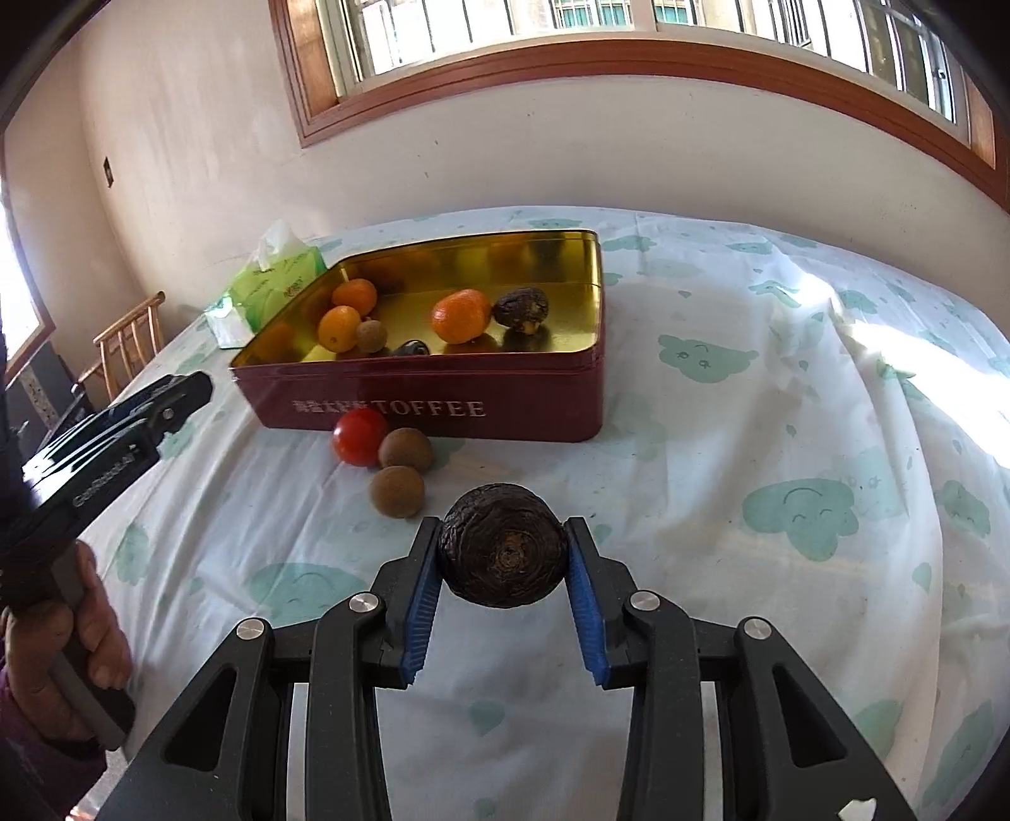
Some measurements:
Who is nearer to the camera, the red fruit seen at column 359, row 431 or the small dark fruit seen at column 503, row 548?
The small dark fruit
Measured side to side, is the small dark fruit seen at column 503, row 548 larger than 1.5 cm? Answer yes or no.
Yes
